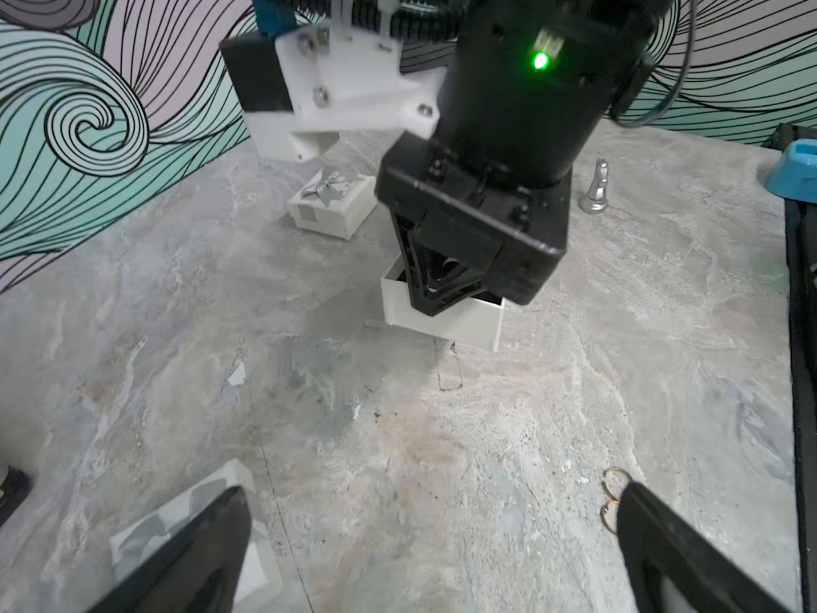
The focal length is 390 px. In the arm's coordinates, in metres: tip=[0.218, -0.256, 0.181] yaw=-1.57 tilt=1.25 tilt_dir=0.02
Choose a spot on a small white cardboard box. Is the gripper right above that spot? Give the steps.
Small white cardboard box: pixel (468, 323)
Where the gripper would land: (456, 600)
Offset right in the picture ≈ 0.015 m
Offset up in the picture ≈ 0.103 m
Picture right, in the arm's axes = (cos(yaw), sin(yaw)) = (cos(-1.57), sin(-1.57)) = (0.001, -1.000)
Picture up, in the arm's axes = (-sin(yaw), cos(yaw)) = (1.000, 0.001)
Move = offset right × picture right + offset up × picture up = 0.015 × (0.001, -1.000) + 0.103 × (1.000, 0.001) = (0.103, -0.015) m
New position = tip + move = (0.218, -0.256) + (0.103, -0.015) = (0.321, -0.271) m
Length of the move = √(0.103² + (-0.015)²) = 0.104 m
Lined up (within 0.02 m)? 0.104 ≥ 0.02, so no
